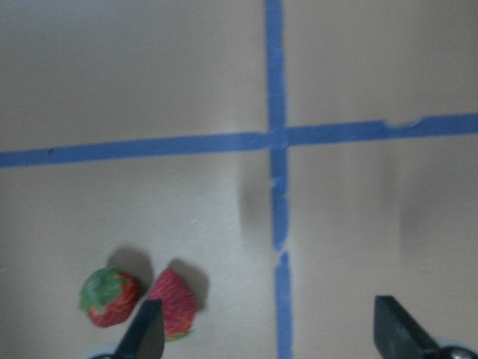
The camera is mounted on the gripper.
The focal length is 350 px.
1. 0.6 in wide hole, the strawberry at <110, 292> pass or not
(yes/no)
no
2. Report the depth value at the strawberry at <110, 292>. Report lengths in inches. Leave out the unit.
7.6
